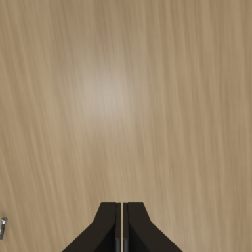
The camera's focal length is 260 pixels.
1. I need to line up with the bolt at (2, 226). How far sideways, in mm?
Left by 86mm.
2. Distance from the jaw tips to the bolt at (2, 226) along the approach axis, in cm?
6.2cm.
